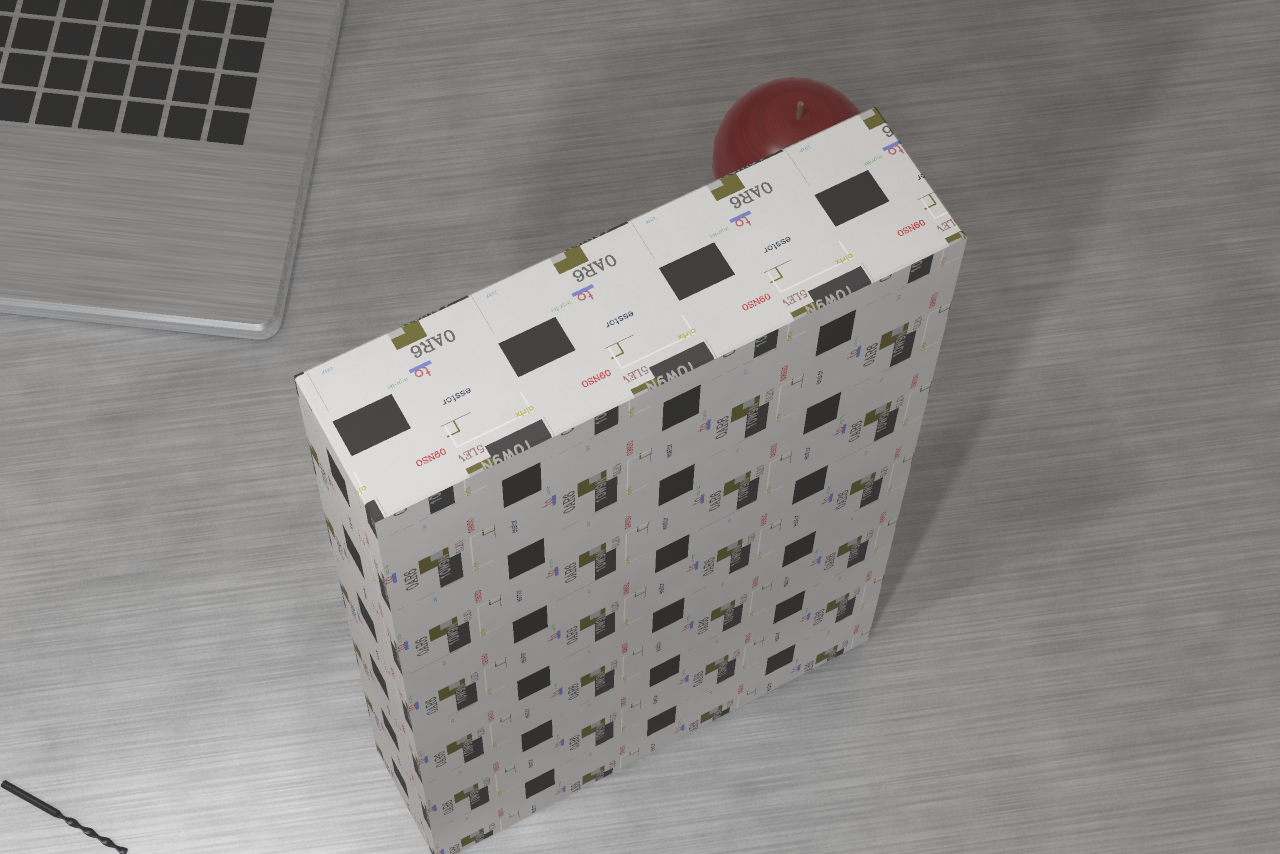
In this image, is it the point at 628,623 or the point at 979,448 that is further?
the point at 979,448

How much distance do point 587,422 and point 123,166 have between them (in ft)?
1.502

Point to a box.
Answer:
(633, 476)

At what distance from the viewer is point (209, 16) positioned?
1.163 metres

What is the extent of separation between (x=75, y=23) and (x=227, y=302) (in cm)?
16.1

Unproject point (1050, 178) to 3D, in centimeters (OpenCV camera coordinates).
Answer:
(18.1, -10.9, 114.7)

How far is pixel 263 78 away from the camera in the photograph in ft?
3.773

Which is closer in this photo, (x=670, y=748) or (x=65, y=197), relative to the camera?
(x=670, y=748)

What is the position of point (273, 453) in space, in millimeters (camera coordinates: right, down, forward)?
(-152, 11, 1081)

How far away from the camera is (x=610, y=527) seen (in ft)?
2.657

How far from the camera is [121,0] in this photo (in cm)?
116.6

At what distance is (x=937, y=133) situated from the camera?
1.156 m

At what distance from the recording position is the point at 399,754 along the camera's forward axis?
947 millimetres

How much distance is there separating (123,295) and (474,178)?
161mm

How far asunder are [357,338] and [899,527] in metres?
0.243

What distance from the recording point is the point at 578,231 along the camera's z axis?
3.710ft

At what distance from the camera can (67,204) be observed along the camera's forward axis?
111.9 centimetres

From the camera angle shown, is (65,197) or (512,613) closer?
(512,613)
